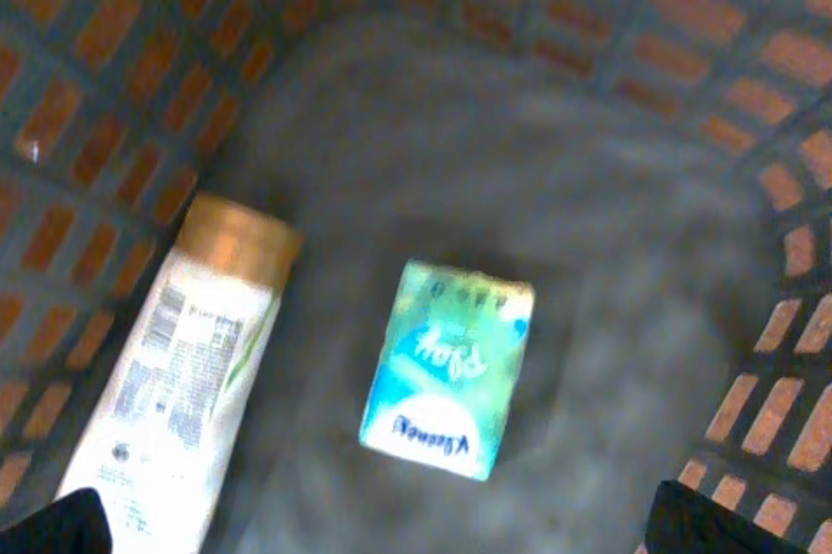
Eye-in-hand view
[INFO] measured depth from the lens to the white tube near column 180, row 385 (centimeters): 22.7
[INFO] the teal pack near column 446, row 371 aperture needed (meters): 0.053
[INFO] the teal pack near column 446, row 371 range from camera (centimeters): 21.8
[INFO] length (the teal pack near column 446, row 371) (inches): 3.0
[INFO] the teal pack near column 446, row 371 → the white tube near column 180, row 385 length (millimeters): 106
